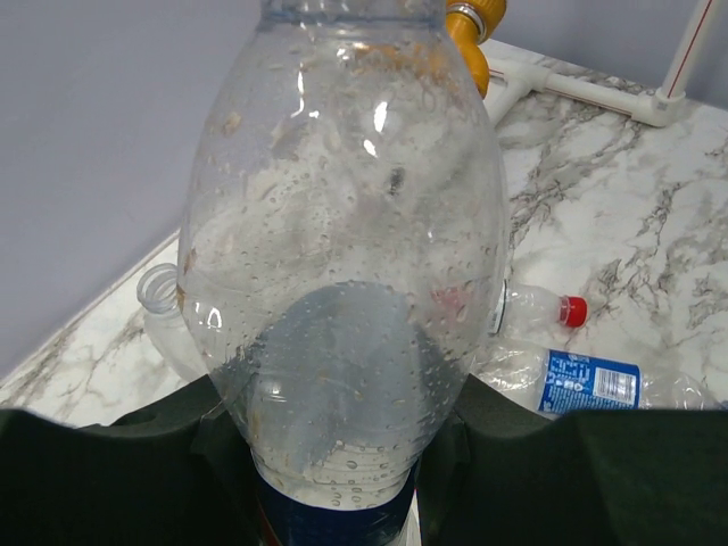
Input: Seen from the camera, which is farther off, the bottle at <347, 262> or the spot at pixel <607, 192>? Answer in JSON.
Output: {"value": "spot at pixel <607, 192>"}
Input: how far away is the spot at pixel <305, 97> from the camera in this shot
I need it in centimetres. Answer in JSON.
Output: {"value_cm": 6.9}
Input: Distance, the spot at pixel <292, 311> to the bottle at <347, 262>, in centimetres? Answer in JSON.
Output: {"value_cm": 1.1}
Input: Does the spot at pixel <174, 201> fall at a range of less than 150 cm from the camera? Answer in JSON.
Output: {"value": true}
